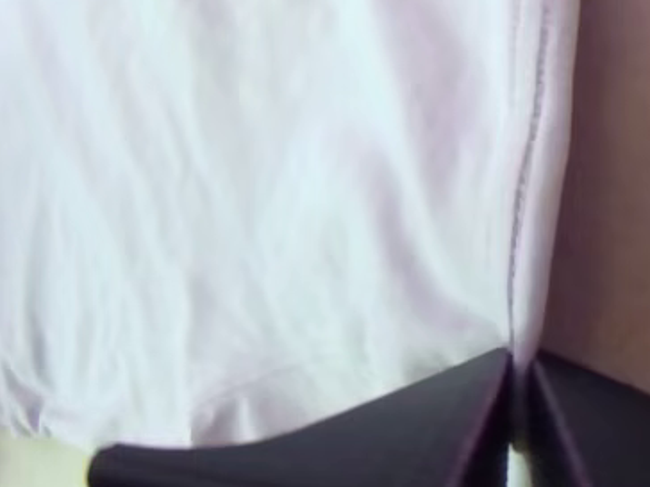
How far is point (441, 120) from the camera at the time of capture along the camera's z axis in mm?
164

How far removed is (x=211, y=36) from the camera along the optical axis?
22.8 cm

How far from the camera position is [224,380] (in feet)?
0.77

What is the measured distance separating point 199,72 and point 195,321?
98 mm

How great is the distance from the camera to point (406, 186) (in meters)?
0.17

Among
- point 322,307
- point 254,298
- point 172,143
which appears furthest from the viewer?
point 172,143

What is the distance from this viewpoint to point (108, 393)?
31.6 cm

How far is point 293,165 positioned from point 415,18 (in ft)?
0.21

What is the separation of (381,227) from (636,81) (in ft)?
0.27

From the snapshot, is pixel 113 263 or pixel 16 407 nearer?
pixel 113 263

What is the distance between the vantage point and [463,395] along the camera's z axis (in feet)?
0.25

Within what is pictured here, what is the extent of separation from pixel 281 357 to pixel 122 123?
5.35 inches

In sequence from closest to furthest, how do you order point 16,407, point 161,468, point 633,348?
point 161,468
point 633,348
point 16,407

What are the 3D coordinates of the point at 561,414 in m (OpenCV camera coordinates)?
(0.026, 0.020, 0.065)

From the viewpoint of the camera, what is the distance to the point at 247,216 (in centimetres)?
22.2

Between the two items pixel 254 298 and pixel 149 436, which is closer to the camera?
pixel 254 298

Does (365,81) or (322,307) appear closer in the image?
(365,81)

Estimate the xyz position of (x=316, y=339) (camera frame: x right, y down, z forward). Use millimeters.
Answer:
(-3, 32, 206)

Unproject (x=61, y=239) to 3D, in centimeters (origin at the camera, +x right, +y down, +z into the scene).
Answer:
(-15.3, 0.0, 33.0)

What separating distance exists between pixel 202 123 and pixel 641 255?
0.549ft

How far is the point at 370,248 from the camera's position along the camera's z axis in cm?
18.4

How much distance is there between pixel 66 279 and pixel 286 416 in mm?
185

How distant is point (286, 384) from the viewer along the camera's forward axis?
21.3cm
